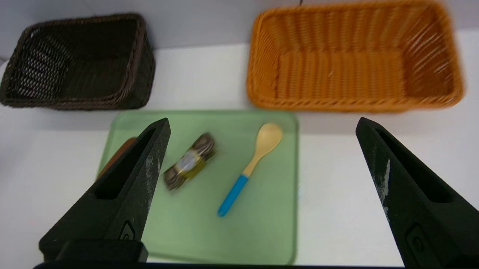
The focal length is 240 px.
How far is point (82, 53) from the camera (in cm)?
57.3
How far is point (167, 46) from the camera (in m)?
0.564
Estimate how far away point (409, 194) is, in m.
0.075
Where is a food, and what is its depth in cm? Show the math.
Pixel: (190, 161)
Edge pixels: (166, 187), (214, 139)
Size in the image = √((214 - 166)² + (187 - 139)²) = 68 px
Real size ≈ 11.4 cm
Depth = focal length · real size / size in the image = 240 · 11.4 / 68 = 40.2 cm
